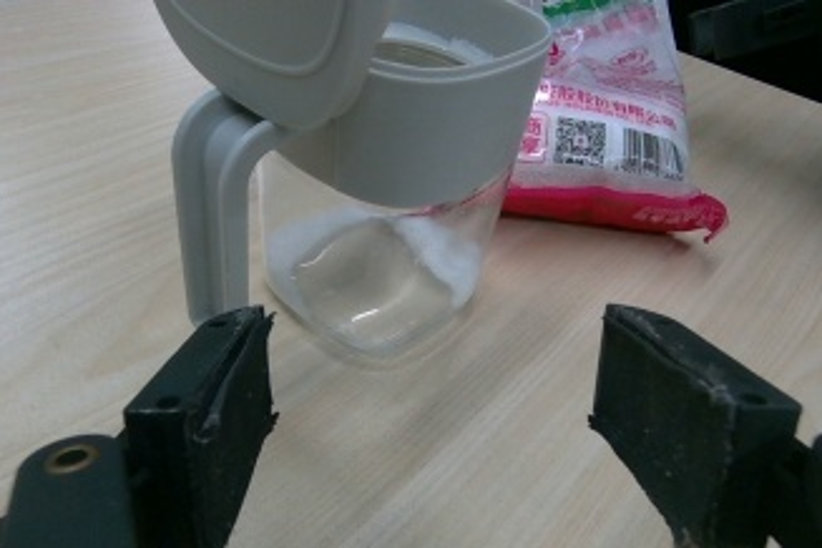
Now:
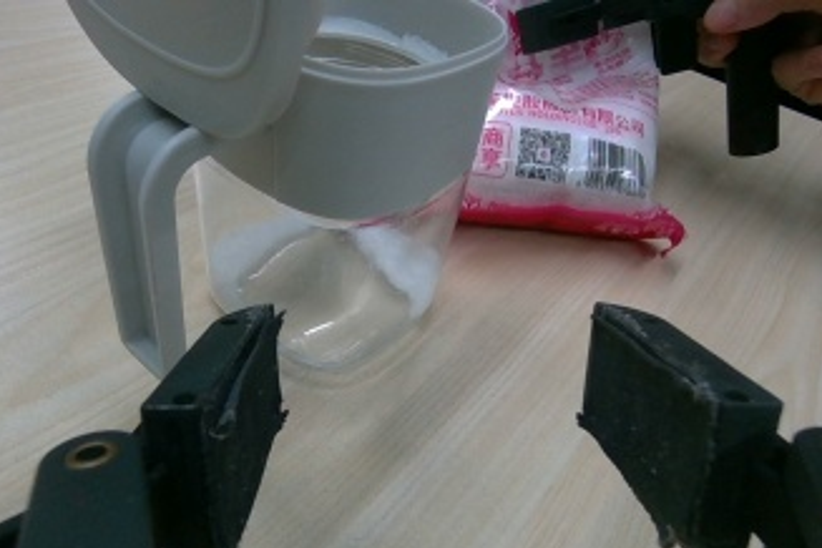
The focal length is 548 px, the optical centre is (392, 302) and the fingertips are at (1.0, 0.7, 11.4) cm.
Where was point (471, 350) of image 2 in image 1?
[511, 339]
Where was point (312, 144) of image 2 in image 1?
[372, 137]
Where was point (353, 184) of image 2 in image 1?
[406, 175]
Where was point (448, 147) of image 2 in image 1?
[492, 141]
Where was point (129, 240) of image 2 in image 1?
[204, 224]
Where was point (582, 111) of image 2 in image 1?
[616, 102]
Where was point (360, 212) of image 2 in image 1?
[412, 201]
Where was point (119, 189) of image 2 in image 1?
[197, 179]
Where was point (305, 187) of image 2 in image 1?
[363, 177]
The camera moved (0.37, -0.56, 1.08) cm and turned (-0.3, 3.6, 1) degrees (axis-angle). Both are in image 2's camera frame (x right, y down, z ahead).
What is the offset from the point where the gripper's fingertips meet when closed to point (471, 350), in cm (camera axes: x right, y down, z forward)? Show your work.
Match in image 1: (511, 339)
Lens distortion: small
With the camera's turn undone = (511, 339) rotated by (0.3, -3.6, -1) degrees = (476, 334)
Parallax in y = 334 - 350 = -16 px
Pixels from centre = 334 - 302 = 32 px
Depth = (focal length * move down - pixels from centre * move ahead) / parallax = (548 * (-0.56) - 32 * 1.08) / (-16) = (-306.88 - 34.56) / (-16) = -341.44 / (-16) = 21.3 cm
Right of the camera = (x - centre x) * depth / focal length = (471 - 392) * 21.3 / 548 = 3.1 cm
Down from the camera = (y - centre y) * depth / focal length = (350 - 302) * 21.3 / 548 = 1.9 cm
From the fingertips = (right, down, depth) - fingertips = (3.1, 1.9, 21.3) - (1.0, 0.7, 11.4) = (2.1, 1.2, 9.9) cm
Is that point where the fingertips would close? no
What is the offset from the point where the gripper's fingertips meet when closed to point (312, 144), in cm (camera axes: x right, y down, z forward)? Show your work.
Match in image 1: (372, 137)
Lens distortion: small
With the camera's turn undone = (372, 137) rotated by (0.3, -3.6, -1) degrees = (334, 134)
Parallax in x = 334 - 312 = 22 px
Pixels from centre = 334 - 392 = -58 px
Depth = (focal length * move right - pixels from centre * move ahead) / parallax = (548 * 0.37 - (-58) * 1.08) / 22 = (202.76 - (-62.64)) / 22 = 265.4 / 22 = 12.1 cm
Right of the camera = (x - centre x) * depth / focal length = (312 - 392) * 12.1 / 548 = -1.8 cm
Down from the camera = (y - centre y) * depth / focal length = (144 - 302) * 12.1 / 548 = -3.5 cm
From the fingertips = (right, down, depth) - fingertips = (-1.8, -3.5, 12.1) - (1.0, 0.7, 11.4) = (-2.8, -4.2, 0.7) cm
Is that point where the fingertips would close? no
